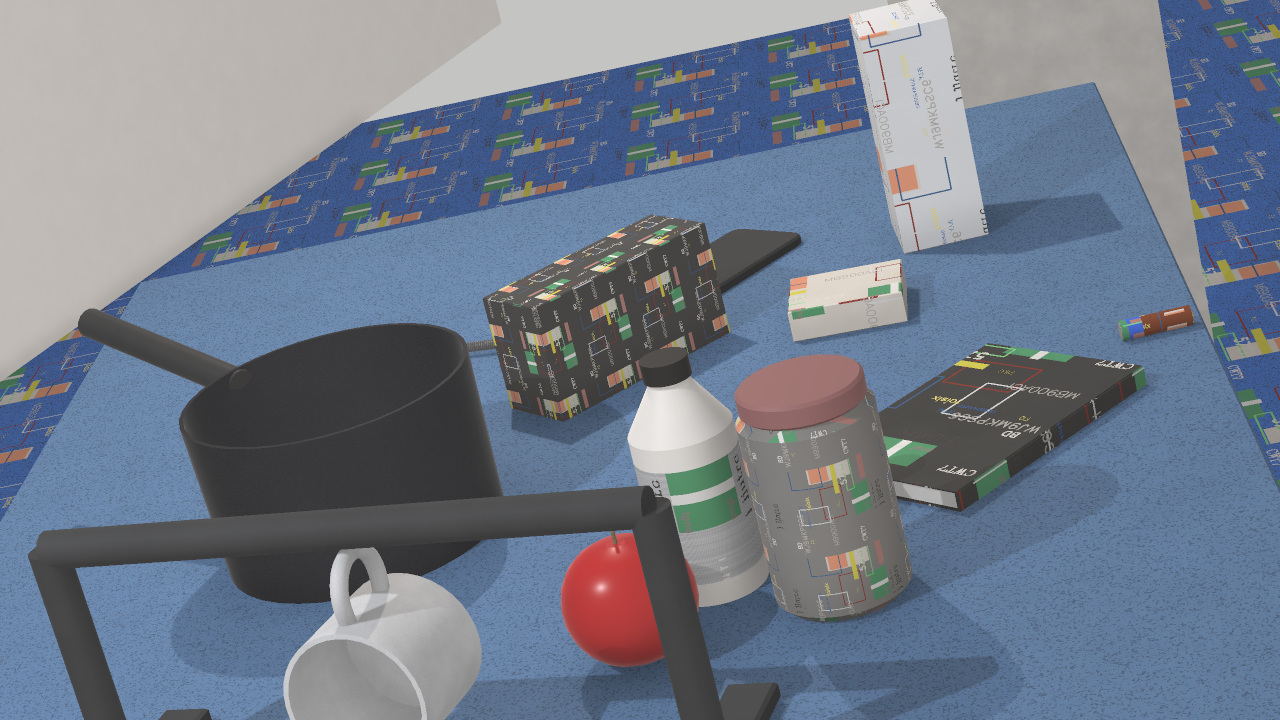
The camera sees the bottle at <698, 477> at a depth of 1.62 m.
The book at <994, 419> sits 1.77 m from the camera.
In this image, the depth of the surface at <1115, 363> is roughly 1.81 m.
